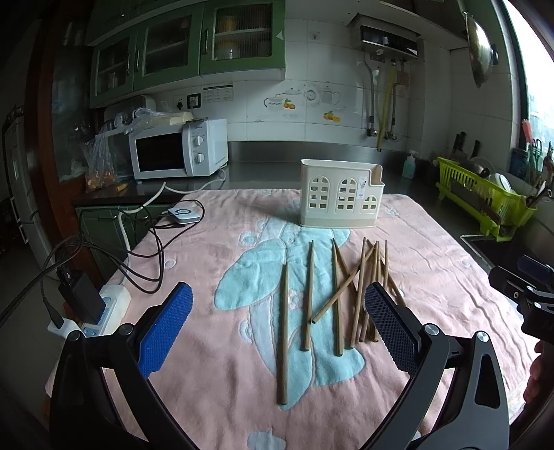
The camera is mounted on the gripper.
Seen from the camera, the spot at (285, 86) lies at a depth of 1001 millimeters.
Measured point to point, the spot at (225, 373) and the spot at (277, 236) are 302 millimeters apart.
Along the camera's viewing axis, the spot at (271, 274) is 347 millimeters out.
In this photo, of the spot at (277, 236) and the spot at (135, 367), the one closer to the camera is the spot at (135, 367).
